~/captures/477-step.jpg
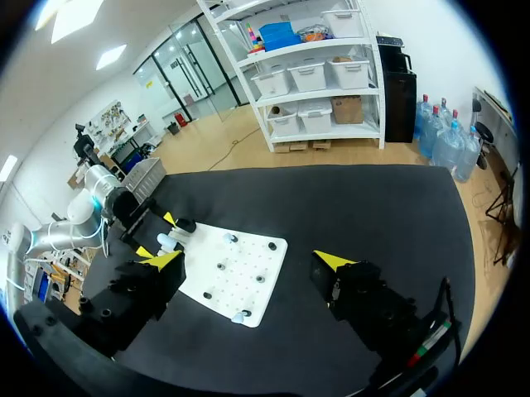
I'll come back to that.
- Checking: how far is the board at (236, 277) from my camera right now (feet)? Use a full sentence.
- Relative to the camera, the board at (236, 277) sits at a depth of 0.9 feet.
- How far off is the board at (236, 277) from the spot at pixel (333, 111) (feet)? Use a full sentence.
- distance from the spot at pixel (333, 111) to the board at (236, 277) is roughly 5.3 feet
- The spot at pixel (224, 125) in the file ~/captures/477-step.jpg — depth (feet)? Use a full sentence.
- Relative to the camera, the spot at pixel (224, 125) in the file ~/captures/477-step.jpg sits at a depth of 9.5 feet.
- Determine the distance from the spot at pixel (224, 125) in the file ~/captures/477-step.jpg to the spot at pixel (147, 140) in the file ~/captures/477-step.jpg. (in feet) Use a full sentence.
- The actual distance between the spot at pixel (224, 125) in the file ~/captures/477-step.jpg and the spot at pixel (147, 140) in the file ~/captures/477-step.jpg is close to 7.9 feet.
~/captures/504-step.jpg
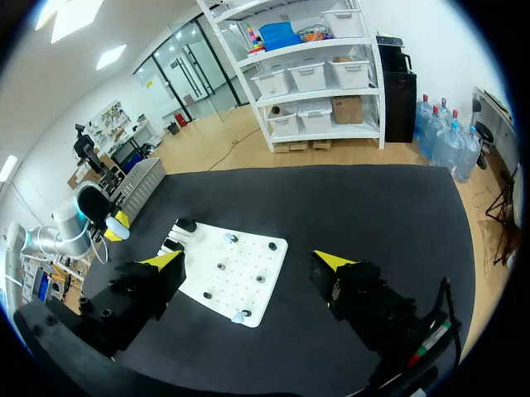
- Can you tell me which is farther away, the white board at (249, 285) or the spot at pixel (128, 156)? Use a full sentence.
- Of the white board at (249, 285) and the spot at pixel (128, 156), the one sitting further away is the spot at pixel (128, 156).
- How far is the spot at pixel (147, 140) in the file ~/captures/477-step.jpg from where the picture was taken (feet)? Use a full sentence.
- The spot at pixel (147, 140) in the file ~/captures/477-step.jpg appears at a camera distance of 12.4 feet.
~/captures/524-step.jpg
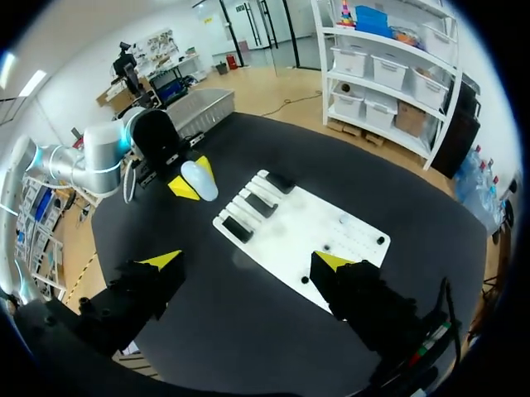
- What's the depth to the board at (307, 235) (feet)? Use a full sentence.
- The photo places the board at (307, 235) at a depth of 0.9 feet.
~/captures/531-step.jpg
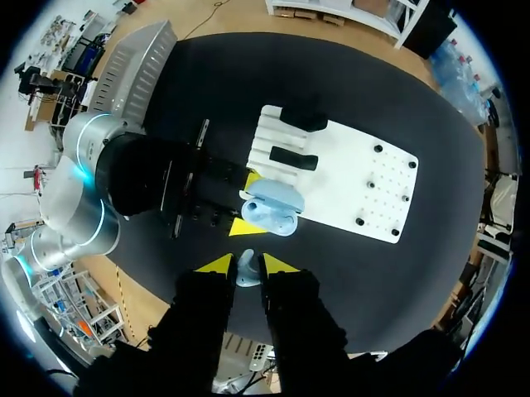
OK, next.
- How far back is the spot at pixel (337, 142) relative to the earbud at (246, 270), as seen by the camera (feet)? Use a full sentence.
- The front-to-back separation from the earbud at (246, 270) back to the spot at pixel (337, 142) is 0.5 feet.
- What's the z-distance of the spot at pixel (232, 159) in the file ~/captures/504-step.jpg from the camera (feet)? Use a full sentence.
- Relative to the camera, the spot at pixel (232, 159) in the file ~/captures/504-step.jpg sits at a depth of 6.7 feet.
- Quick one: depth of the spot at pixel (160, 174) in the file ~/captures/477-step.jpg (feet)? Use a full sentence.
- The spot at pixel (160, 174) in the file ~/captures/477-step.jpg has a depth from the camera of 2.1 feet.
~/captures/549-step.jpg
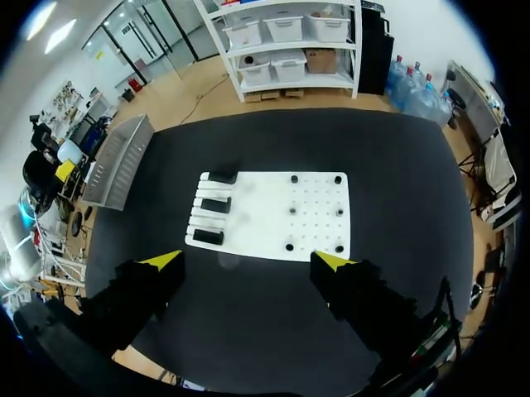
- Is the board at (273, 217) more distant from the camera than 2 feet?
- no
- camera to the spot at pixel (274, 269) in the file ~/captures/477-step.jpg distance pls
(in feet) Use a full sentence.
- In camera coordinates, the spot at pixel (274, 269) in the file ~/captures/477-step.jpg has a depth of 0.9 feet.
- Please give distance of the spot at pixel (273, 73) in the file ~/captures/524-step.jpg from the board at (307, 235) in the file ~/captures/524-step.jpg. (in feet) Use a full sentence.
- The segment joining the spot at pixel (273, 73) in the file ~/captures/524-step.jpg and the board at (307, 235) in the file ~/captures/524-step.jpg has a length of 11.3 feet.
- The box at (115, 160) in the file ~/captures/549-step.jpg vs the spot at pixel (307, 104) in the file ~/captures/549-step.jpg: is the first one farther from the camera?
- no
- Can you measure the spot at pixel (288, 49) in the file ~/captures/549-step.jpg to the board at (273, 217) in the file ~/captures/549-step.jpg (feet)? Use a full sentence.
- The straight-line distance between the spot at pixel (288, 49) in the file ~/captures/549-step.jpg and the board at (273, 217) in the file ~/captures/549-step.jpg is 5.5 feet.
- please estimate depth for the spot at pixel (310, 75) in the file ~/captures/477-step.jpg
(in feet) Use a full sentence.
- The estimated depth of the spot at pixel (310, 75) in the file ~/captures/477-step.jpg from the camera is 3.5 feet.
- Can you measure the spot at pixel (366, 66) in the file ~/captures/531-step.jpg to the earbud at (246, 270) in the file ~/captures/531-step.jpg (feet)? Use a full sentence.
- The estimated distance from the earbud at (246, 270) in the file ~/captures/531-step.jpg to the spot at pixel (366, 66) in the file ~/captures/531-step.jpg is 1.2 feet.
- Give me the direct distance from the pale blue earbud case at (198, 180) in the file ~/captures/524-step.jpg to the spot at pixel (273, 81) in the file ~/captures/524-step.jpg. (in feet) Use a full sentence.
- Taking depth into account, the pale blue earbud case at (198, 180) in the file ~/captures/524-step.jpg and the spot at pixel (273, 81) in the file ~/captures/524-step.jpg are 9.9 feet apart.
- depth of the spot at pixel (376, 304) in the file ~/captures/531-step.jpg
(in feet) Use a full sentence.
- The estimated depth of the spot at pixel (376, 304) in the file ~/captures/531-step.jpg from the camera is 0.8 feet.
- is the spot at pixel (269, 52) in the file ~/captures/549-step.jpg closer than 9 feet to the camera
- yes
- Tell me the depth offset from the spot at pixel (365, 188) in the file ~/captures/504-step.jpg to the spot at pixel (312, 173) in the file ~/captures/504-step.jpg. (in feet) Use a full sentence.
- The depth gap between the spot at pixel (365, 188) in the file ~/captures/504-step.jpg and the farther spot at pixel (312, 173) in the file ~/captures/504-step.jpg is 0.3 feet.
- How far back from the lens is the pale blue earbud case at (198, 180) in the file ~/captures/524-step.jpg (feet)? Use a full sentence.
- From where the picture was taken, the pale blue earbud case at (198, 180) in the file ~/captures/524-step.jpg is about 0.6 feet away.
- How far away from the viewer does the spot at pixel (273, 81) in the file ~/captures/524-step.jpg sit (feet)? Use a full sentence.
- Looking through the camera, the spot at pixel (273, 81) in the file ~/captures/524-step.jpg is about 8.3 feet away.
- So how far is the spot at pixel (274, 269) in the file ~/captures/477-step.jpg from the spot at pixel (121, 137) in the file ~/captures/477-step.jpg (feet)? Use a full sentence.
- The 3D distance between the spot at pixel (274, 269) in the file ~/captures/477-step.jpg and the spot at pixel (121, 137) in the file ~/captures/477-step.jpg comes to 14.6 feet.
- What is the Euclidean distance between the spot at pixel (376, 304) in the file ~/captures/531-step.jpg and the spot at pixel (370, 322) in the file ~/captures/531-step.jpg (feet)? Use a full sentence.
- Measured in 3D, the distance from the spot at pixel (376, 304) in the file ~/captures/531-step.jpg to the spot at pixel (370, 322) in the file ~/captures/531-step.jpg is 0.2 feet.
